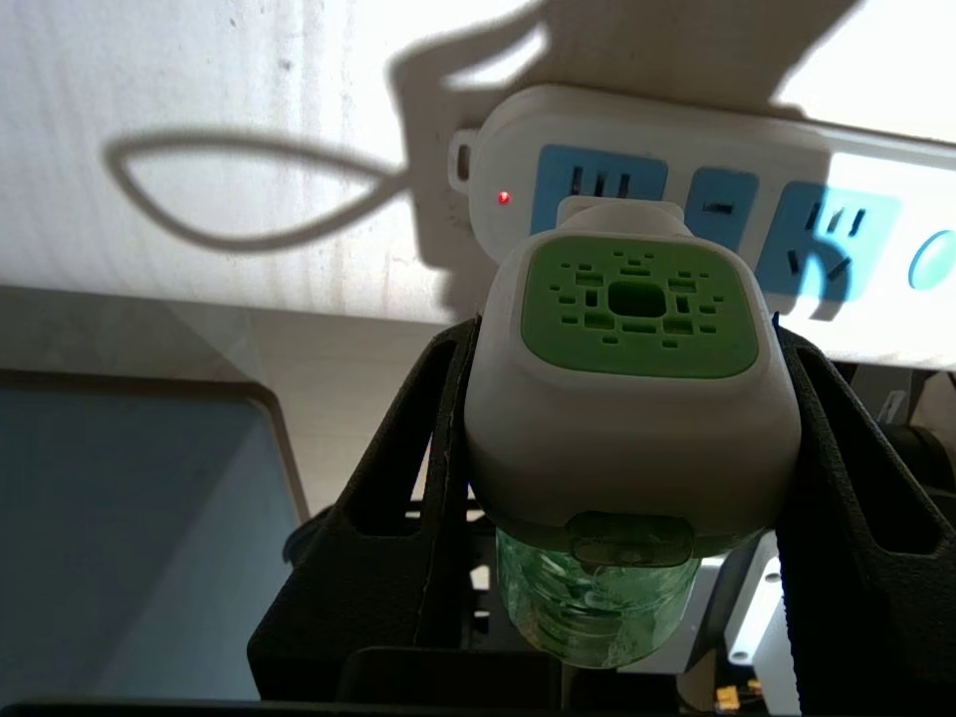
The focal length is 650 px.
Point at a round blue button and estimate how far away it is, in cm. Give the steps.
Position in the image: (937, 255)
Opposite edges: (919, 290), (949, 230)
Apparent size = √((949 − 919)² + (290 − 230)²) = 67 px
True size ≈ 1.9 cm
Depth = focal length × true size ÷ apparent size = 650 × 1.9 ÷ 67 = 18.4 cm
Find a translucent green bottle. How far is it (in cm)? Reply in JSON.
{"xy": [597, 613], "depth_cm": 11.2}
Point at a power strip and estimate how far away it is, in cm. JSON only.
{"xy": [902, 237], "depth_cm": 18.4}
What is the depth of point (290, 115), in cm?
19.7
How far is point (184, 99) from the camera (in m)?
0.194
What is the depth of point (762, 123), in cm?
18.0
